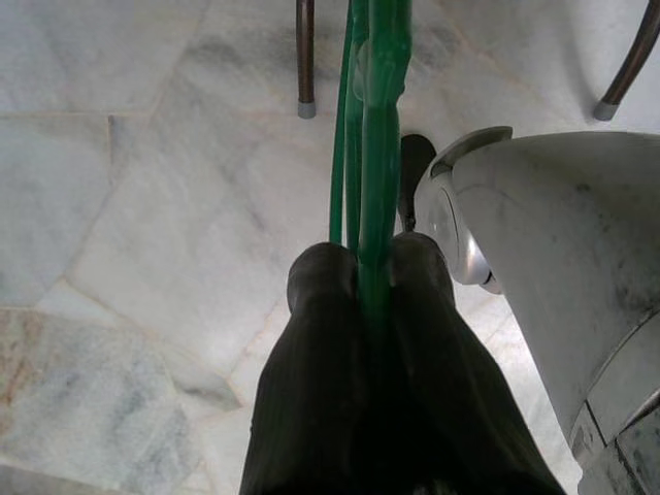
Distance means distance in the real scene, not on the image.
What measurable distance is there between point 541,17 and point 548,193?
0.500 m

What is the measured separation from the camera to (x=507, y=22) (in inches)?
20.99

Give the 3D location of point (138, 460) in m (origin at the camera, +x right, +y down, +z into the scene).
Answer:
(-0.347, 0.374, 0.734)

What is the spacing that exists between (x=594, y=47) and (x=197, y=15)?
528 mm

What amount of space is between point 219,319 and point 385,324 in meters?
0.625

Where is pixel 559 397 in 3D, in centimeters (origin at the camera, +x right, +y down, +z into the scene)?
(7.8, 5.0, 14.2)

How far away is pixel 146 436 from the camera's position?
722mm

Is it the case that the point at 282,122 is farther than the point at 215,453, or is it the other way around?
the point at 215,453

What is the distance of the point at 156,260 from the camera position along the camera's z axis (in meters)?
0.649

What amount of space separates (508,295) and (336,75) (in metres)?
0.468

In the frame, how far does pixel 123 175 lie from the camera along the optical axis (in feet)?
2.048

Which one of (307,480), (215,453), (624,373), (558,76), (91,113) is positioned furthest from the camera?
(215,453)

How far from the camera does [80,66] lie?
0.591 metres

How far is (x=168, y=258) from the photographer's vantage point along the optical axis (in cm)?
64.7

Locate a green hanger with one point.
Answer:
(381, 123)

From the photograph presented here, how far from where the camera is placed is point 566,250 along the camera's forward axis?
14.1cm

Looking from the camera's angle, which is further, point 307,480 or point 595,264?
point 595,264

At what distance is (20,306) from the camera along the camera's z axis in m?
0.690
